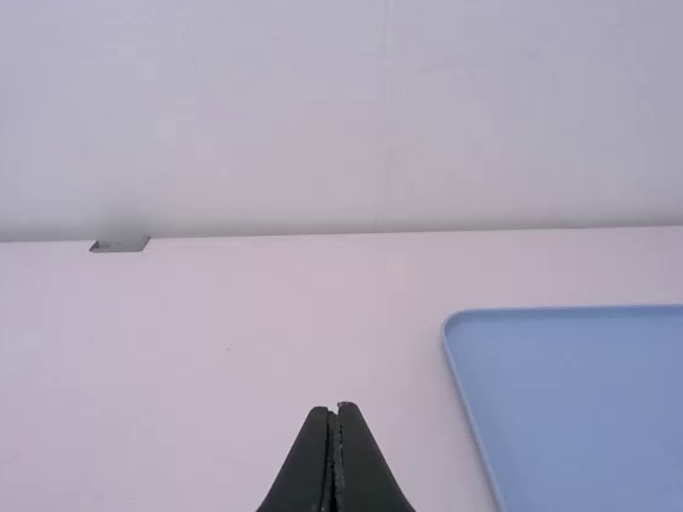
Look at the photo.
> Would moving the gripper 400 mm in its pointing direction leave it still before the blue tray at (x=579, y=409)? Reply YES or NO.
NO.
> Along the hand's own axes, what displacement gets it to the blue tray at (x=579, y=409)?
179 mm right, 173 mm down, 187 mm forward.
